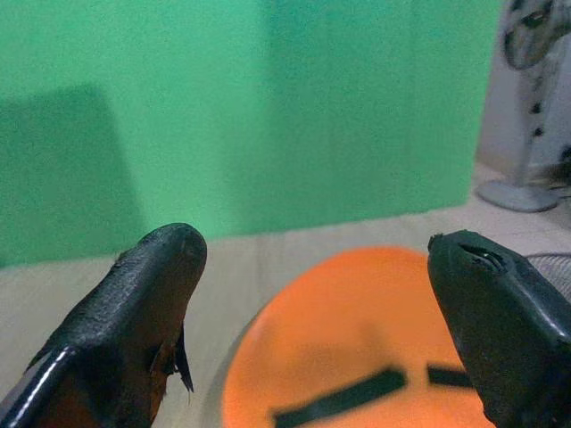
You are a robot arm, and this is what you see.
(1) Tell me how far into the scene the spot at pixel (180, 132) sits, measured from the camera. Use centimeters.
Solution: around 37.5 cm
(2) Less than 10 cm from the camera: is that where the spot at pixel (528, 410) is? Return a boolean.
Solution: true
(3) From where this photo was taken, how far away is the spot at pixel (314, 270) in centimeters?
Solution: around 34.4 cm
(4) What distance is the spot at pixel (234, 267) from the camera at in centimeters?
Solution: around 38.2 cm
(5) What distance separates the spot at pixel (406, 109) from the camera in centimeters?
Solution: around 38.8 cm
(6) Depth to the spot at pixel (447, 30), please. Use centimeters.
Solution: around 35.5 cm
